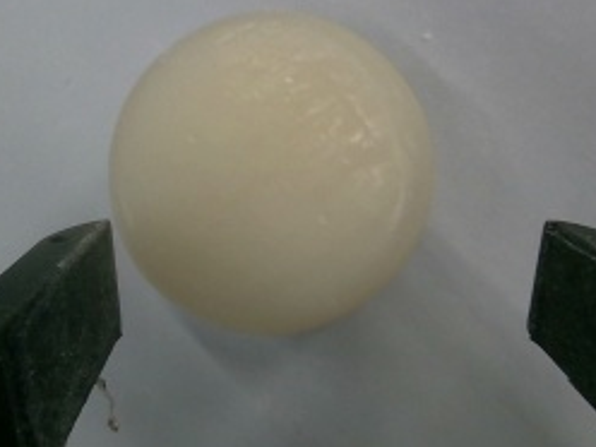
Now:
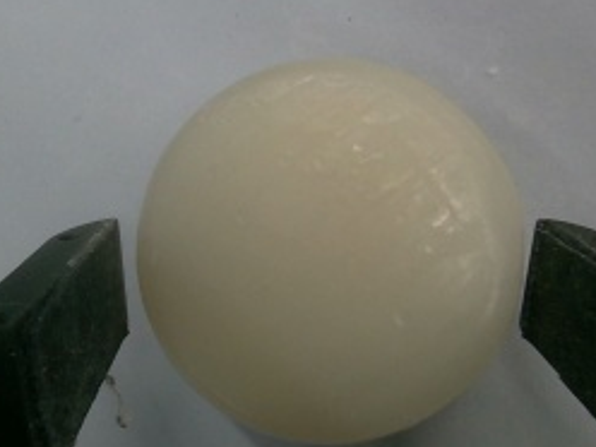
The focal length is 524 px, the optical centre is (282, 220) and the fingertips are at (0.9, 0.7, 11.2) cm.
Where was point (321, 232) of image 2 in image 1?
[258, 148]
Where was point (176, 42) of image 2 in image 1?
[154, 15]
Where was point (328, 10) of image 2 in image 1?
out of view
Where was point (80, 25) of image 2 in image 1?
[71, 2]
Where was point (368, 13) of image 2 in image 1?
out of view
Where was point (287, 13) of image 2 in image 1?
out of view
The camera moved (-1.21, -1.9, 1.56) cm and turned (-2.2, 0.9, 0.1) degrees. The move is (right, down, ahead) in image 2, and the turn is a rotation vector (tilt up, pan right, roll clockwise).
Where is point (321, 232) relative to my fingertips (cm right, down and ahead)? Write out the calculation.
Match in image 1: (258, 148)
Lens distortion: small
Without the rotation = (258, 148) rotated by (2.2, -0.9, -0.1) degrees = (249, 127)
Disparity in y = 127 - 232 = -105 px
Pixels from centre = 127 - 220 = -93 px
Depth = (focal length × move down - pixels from centre × move ahead) / disparity = (524 × (-1.9) - (-93) × 1.56) / (-105) = (-995.6 - (-145.08)) / (-105) = -850.52 / (-105) = 8.1 cm
Right of the camera = (x - centre x) × depth / focal length = (321 - 282) × 8.1 / 524 = 0.6 cm
Down from the camera = (y - centre y) × depth / focal length = (232 - 220) × 8.1 / 524 = 0.2 cm
Offset = (right, down, depth) - fingertips = (0.6, 0.2, 8.1) - (0.9, 0.7, 11.2) = (-0.3, -0.5, -3.1) cm
Would closing now pinch that exact spot? maybe
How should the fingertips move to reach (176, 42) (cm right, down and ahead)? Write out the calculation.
Match in image 1: (154, 15)
Lens distortion: small
Without the rotation = (154, 15) rotated by (2.2, -0.9, -0.1) degrees = (143, -9)
Disparity in y = -9 - 42 = -51 px
Pixels from centre = -9 - 220 = -229 px
Depth = (focal length × move down - pixels from centre × move ahead) / disparity = (524 × (-1.9) - (-229) × 1.56) / (-51) = (-995.6 - (-357.24)) / (-51) = -638.36 / (-51) = 12.5 cm
Right of the camera = (x - centre x) × depth / focal length = (176 - 282) × 12.5 / 524 = -2.5 cm
Down from the camera = (y - centre y) × depth / focal length = (42 - 220) × 12.5 / 524 = -4.2 cm
Offset = (right, down, depth) - fingertips = (-2.5, -4.2, 12.5) - (0.9, 0.7, 11.2) = (-3.4, -4.9, 1.3) cm
Would closing now pinch that exact spot? no
